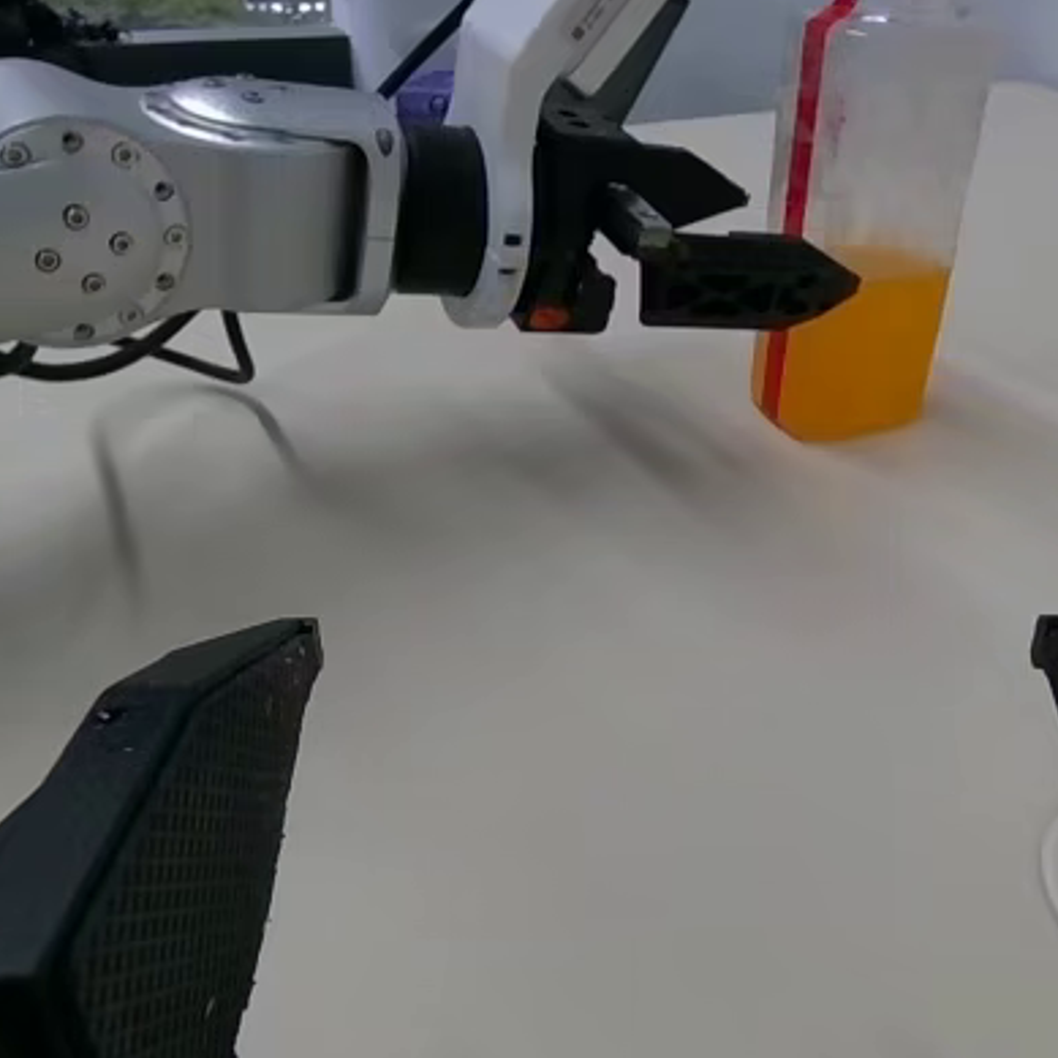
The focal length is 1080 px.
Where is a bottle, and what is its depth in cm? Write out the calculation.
Pixel: (885, 93)
Edge pixels: (776, 155), (963, 193)
Apparent size = √((963 - 776)² + (193 - 155)²) = 191 px
True size ≈ 6.0 cm
Distance from the camera = focal length · true size / apparent size = 1080 · 6.0 / 191 = 33.9 cm
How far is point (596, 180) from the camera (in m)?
0.310
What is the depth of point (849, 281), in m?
0.330
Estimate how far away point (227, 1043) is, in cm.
7.8
